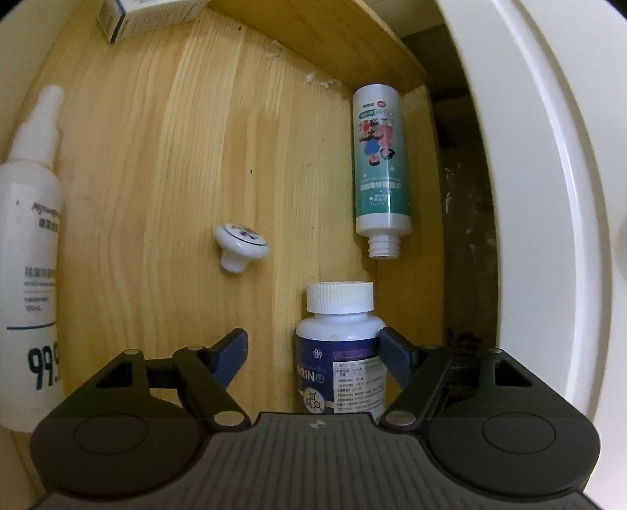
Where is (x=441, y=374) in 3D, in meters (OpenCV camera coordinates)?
(0.036, 0.033, 0.073)

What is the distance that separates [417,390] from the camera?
66mm

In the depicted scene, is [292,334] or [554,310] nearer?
[554,310]

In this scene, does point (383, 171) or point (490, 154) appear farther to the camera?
point (383, 171)

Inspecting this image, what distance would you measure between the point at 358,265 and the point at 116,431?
0.194 metres

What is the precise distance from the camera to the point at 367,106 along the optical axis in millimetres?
199

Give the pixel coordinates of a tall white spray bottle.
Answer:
(29,219)

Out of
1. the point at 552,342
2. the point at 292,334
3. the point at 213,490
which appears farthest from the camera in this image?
the point at 292,334

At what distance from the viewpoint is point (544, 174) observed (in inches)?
3.58

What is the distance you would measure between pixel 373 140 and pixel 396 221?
0.063m

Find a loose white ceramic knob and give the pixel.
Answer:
(243, 247)

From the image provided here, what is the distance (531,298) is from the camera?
9.6 centimetres

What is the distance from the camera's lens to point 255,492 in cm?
3.5

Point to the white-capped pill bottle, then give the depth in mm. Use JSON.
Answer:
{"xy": [341, 352], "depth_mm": 147}

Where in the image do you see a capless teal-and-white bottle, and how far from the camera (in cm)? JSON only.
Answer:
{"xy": [382, 165], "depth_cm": 19.4}

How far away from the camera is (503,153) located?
103 mm

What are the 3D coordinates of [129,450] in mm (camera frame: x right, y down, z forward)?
(-36, 36, 37)

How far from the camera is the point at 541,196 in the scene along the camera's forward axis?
0.093 metres

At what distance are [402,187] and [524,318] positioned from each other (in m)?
0.129

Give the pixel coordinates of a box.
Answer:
(152, 15)

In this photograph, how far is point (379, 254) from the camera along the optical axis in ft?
0.663

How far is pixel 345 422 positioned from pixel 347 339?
9.4cm
